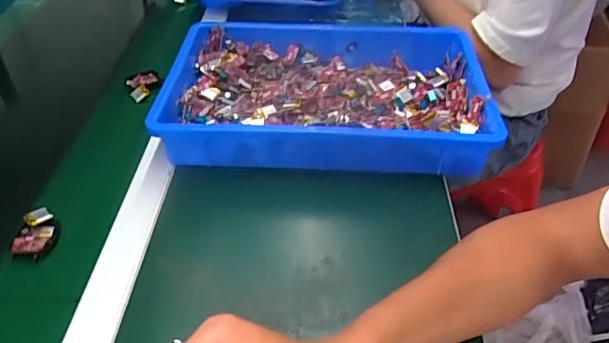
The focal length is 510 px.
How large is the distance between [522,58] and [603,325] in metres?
0.43

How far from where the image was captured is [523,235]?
16.64 inches

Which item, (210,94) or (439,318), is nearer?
(439,318)

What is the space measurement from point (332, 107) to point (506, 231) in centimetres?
25.0

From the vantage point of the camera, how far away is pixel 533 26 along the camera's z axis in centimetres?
74.0

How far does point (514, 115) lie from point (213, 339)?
0.75 metres

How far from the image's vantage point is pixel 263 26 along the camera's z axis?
2.292ft

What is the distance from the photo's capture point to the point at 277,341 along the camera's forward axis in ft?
1.02

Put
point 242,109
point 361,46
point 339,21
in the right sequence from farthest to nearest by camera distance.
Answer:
point 339,21, point 361,46, point 242,109

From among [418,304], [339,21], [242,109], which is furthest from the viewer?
[339,21]

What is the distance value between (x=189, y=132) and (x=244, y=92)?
0.391 ft

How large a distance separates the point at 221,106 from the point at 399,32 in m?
0.27

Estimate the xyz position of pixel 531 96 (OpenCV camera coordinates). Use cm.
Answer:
(39.2, -12.9, 88.4)

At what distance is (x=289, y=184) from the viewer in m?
0.57

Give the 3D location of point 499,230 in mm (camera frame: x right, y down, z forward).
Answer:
(164, 49, 429)

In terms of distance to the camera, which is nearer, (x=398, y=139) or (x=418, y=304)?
(x=418, y=304)

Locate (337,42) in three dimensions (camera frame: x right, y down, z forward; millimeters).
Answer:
(46, -179, 712)

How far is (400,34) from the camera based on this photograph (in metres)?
0.69

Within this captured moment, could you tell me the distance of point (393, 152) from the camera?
526mm

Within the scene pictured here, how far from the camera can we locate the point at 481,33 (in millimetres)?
779

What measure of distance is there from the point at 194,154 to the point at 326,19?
0.37m

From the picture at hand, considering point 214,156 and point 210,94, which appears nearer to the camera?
point 214,156

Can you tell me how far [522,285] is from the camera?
1.341ft
